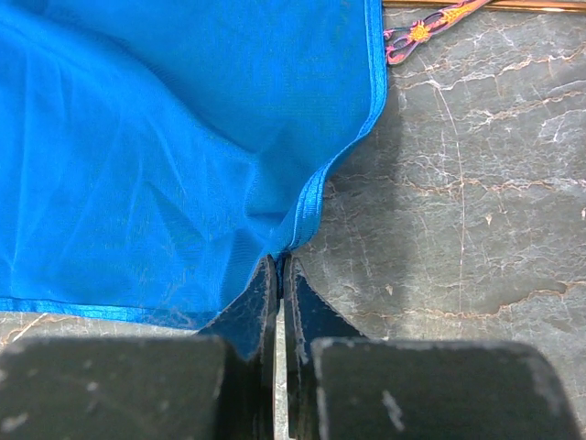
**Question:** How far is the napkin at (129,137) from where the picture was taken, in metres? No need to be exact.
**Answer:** 0.24 m

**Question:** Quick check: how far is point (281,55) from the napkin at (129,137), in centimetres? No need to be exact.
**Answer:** 10 cm

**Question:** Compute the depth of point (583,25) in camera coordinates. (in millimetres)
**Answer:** 189 mm

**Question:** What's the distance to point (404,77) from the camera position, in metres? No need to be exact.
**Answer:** 0.21 m

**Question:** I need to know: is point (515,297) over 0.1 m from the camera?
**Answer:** yes

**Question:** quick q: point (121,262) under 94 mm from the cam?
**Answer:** no

